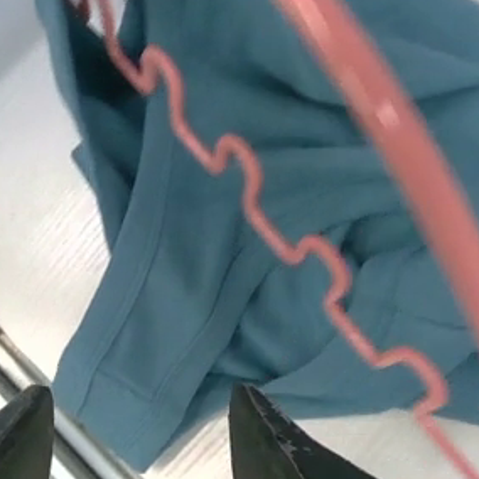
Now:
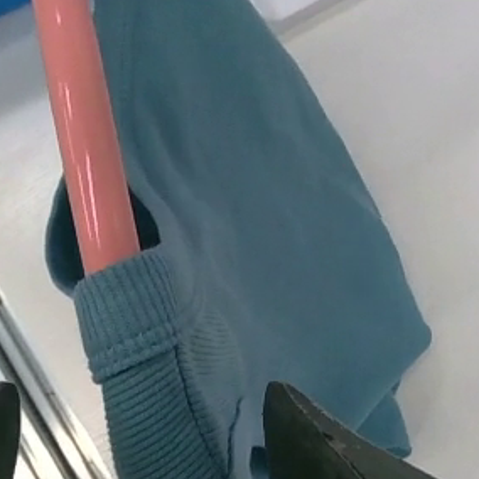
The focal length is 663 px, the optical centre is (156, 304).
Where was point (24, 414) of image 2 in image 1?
[51, 459]
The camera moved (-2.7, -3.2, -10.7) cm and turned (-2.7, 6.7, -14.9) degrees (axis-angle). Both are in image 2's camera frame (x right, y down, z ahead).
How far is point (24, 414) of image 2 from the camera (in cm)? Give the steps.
Same point in image 1: (51, 459)
Lens distortion: small
With the camera's turn undone = (51, 459) rotated by (2.7, -6.7, 14.9) degrees = (-62, 388)
Shift in x = -62 − 24 = -86 px
Pixels from centre = -62 − 156 = -218 px
Depth = (focal length × move right − pixels from centre × move ahead) ÷ shift = (663 × (-2.7) − (-218) × (-10.7)) ÷ (-86) = (-1790.1 − 2332.6) ÷ (-86) = -4122.7 ÷ (-86) = 47.9 cm
